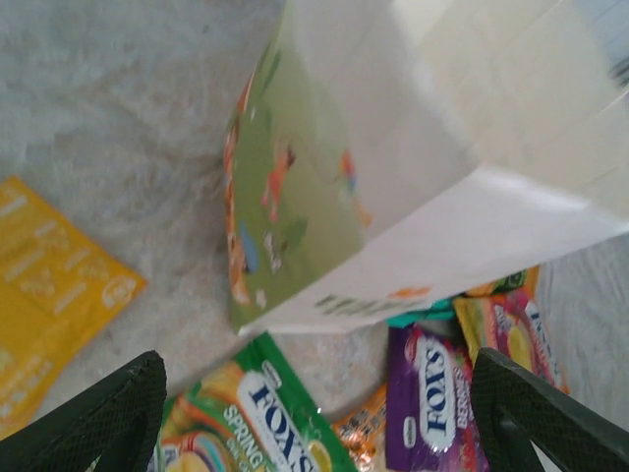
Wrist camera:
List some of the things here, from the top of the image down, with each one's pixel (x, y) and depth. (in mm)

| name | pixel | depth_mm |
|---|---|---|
| white cardboard box | [384, 158] | 141 |
| yellow packet | [528, 279] | 495 |
| yellow packet | [59, 288] | 259 |
| green candy packet | [442, 310] | 404 |
| green candy packet | [253, 412] | 285 |
| purple candy packet | [430, 426] | 333 |
| orange candy packet | [362, 432] | 321 |

